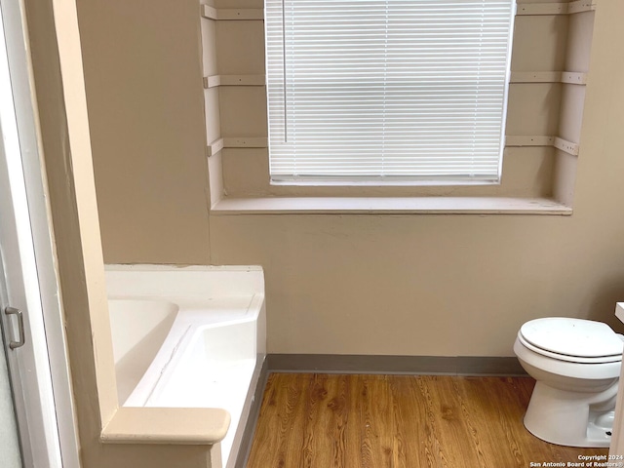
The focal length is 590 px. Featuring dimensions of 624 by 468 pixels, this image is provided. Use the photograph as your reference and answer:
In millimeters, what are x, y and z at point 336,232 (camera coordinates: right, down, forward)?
(112, -7, 2654)

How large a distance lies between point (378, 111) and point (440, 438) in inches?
58.6

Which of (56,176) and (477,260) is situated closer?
(56,176)

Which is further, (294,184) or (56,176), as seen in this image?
(294,184)

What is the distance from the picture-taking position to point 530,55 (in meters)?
2.69

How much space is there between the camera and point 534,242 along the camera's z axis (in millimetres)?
2627

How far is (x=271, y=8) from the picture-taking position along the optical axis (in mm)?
2723

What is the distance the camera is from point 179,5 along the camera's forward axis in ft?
7.84

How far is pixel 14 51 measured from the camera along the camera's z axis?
1.08 meters

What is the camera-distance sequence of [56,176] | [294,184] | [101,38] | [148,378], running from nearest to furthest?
[56,176] → [148,378] → [101,38] → [294,184]

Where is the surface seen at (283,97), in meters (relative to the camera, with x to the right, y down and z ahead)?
(-0.14, -0.65, 2.82)

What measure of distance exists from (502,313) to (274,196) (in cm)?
121

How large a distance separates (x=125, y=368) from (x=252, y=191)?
39.8 inches

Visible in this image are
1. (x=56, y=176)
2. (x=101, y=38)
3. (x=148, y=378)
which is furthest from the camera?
(x=101, y=38)

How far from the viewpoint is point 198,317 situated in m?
2.42

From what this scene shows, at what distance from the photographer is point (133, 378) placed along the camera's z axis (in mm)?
2387

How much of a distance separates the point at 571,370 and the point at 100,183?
6.79 feet

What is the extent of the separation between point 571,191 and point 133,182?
6.33 ft

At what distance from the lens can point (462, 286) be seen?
269cm

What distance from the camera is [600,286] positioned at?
2.66 metres

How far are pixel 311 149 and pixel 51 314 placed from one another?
1858mm

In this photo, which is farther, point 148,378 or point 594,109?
point 594,109

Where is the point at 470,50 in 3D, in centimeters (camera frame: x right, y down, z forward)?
(73, -85, 272)
